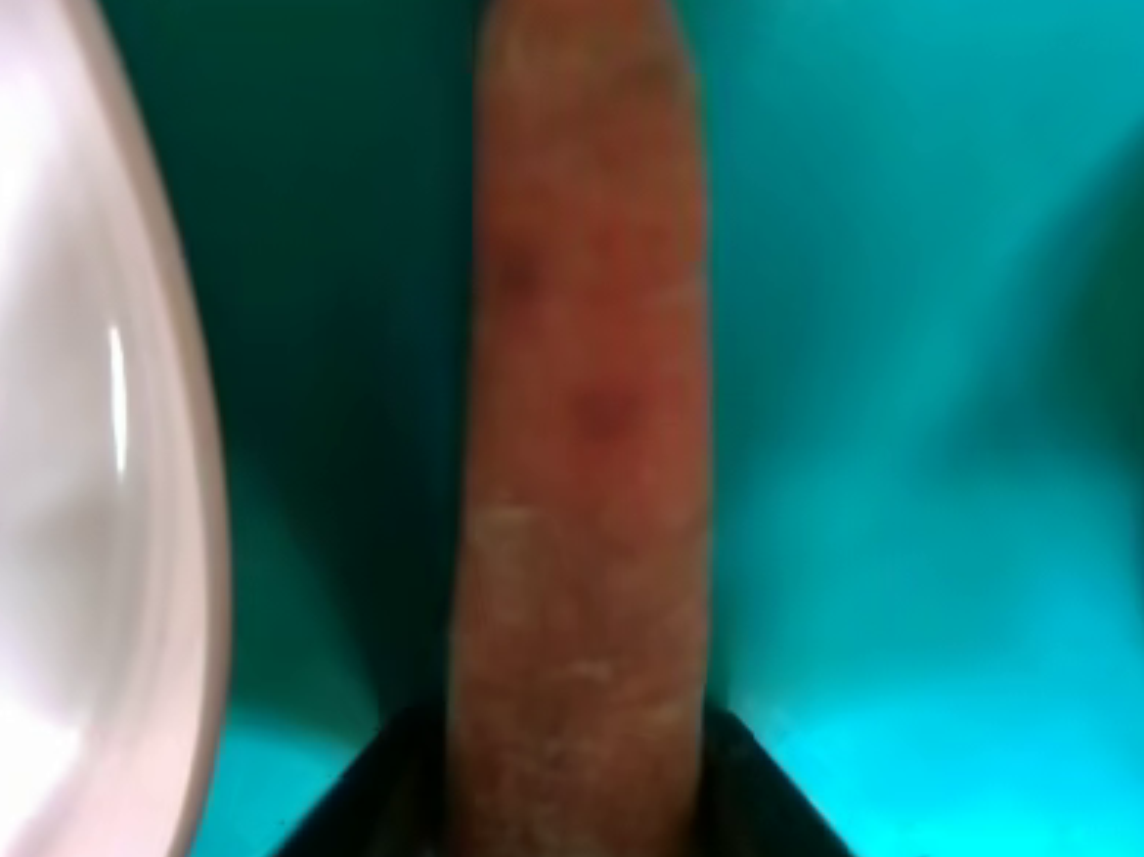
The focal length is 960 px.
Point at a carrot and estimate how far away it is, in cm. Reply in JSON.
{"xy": [582, 579], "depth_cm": 7.1}
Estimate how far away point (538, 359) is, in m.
0.07
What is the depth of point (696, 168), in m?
0.07
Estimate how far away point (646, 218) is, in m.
0.07
